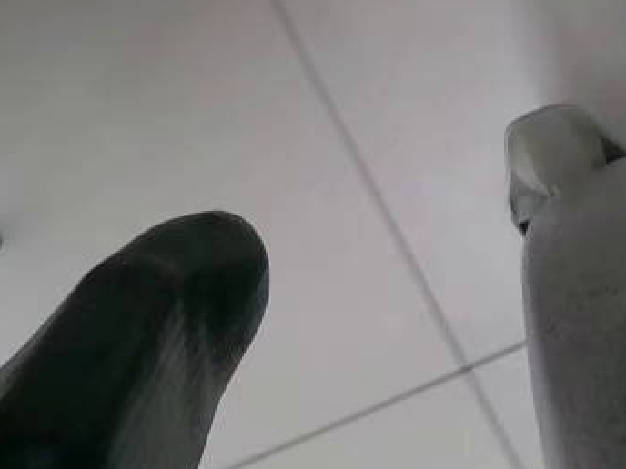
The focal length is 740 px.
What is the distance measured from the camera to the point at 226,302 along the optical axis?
90 millimetres

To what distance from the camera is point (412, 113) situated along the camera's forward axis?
609 millimetres

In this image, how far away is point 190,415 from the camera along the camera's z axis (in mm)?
80

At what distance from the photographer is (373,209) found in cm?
64.6

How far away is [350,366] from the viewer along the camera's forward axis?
697mm

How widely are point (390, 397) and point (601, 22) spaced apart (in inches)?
14.93

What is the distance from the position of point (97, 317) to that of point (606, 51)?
552 millimetres

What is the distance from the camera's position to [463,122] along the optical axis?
596 mm

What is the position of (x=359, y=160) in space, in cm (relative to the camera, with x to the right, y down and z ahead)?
(4.1, -6.4, 63.8)

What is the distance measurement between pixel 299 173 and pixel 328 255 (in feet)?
0.256

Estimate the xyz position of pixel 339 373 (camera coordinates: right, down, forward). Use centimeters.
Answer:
(2.7, 12.8, 70.2)

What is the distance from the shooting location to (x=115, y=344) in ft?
0.231

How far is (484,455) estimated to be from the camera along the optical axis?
67.3cm

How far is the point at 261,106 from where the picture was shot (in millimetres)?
659

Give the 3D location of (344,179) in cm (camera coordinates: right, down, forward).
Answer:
(2.9, -4.9, 64.8)
